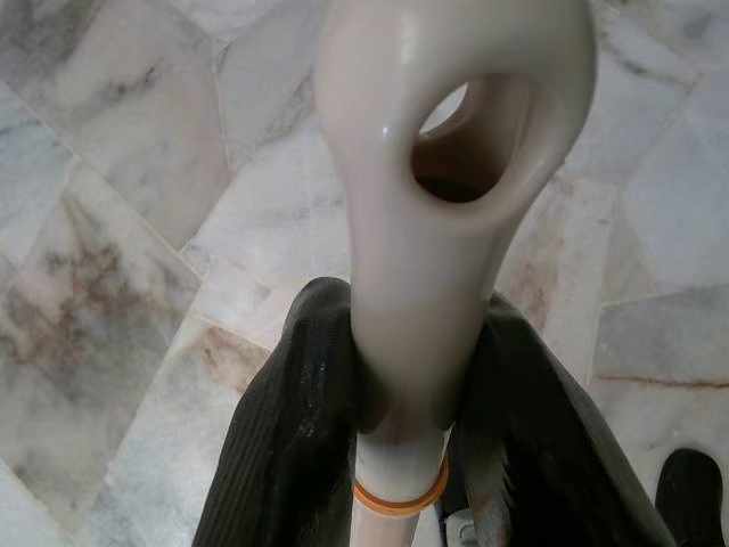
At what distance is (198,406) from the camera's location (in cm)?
70.3

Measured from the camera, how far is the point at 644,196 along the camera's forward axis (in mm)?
687

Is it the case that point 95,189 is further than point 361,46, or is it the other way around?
point 95,189

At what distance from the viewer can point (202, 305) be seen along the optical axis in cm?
73.1

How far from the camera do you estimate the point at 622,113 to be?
71.5 centimetres

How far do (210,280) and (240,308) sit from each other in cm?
7.0

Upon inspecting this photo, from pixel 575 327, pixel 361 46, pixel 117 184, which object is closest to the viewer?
pixel 361 46

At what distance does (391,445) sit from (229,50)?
88.9 centimetres

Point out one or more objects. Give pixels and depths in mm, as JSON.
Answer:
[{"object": "cream plastic handle", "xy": [456, 114], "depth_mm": 67}]

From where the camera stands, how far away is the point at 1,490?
72.6 centimetres

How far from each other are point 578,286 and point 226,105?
2.124 feet

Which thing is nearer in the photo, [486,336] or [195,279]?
[486,336]

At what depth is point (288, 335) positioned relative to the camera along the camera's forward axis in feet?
0.228

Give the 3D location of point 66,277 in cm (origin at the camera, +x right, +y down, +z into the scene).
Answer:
(-51.3, 0.5, 77.6)

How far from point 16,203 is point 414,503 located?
976mm

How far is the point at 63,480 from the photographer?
0.716 meters

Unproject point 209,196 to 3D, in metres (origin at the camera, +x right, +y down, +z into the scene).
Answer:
(-0.267, -0.129, 0.765)

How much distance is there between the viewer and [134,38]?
2.831ft
